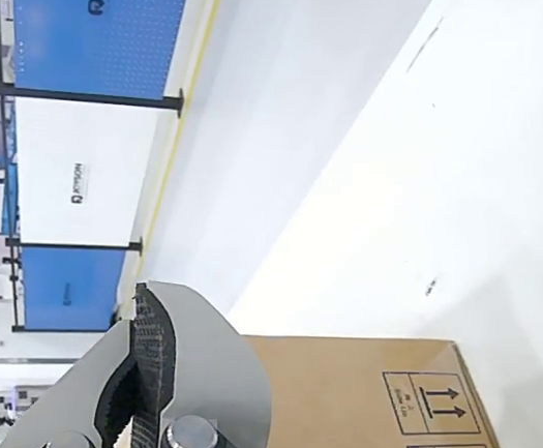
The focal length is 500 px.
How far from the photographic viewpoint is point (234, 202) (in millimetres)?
2329

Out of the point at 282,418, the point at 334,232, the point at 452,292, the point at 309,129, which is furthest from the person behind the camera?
the point at 309,129

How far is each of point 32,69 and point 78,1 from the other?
48.8 centimetres

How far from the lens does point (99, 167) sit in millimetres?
3447

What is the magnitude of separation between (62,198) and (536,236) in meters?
3.705

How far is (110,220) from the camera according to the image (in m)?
3.851

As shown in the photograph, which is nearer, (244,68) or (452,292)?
(452,292)

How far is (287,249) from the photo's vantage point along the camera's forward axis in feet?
1.641

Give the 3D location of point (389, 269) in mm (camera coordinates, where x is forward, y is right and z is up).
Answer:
(355, 74, -31)

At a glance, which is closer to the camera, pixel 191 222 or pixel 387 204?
pixel 387 204

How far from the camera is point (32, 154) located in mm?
3214

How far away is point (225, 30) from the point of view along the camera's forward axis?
8.621 ft

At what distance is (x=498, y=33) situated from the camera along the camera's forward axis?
0.300 meters

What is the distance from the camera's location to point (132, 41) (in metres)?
2.907

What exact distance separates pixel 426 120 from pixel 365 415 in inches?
7.47

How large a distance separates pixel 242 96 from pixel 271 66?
0.309 meters

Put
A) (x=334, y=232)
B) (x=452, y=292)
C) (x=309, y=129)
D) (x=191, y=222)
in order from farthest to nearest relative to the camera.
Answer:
(x=191, y=222) > (x=309, y=129) > (x=334, y=232) > (x=452, y=292)

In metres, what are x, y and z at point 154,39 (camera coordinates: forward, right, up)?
(2.942, -0.693, 1.057)

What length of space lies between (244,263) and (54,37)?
1728 millimetres

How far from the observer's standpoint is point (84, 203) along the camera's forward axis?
11.929 ft

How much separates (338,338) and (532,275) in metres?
0.095

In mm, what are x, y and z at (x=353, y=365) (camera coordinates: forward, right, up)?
(253, 39, -70)

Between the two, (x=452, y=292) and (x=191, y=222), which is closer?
(x=452, y=292)
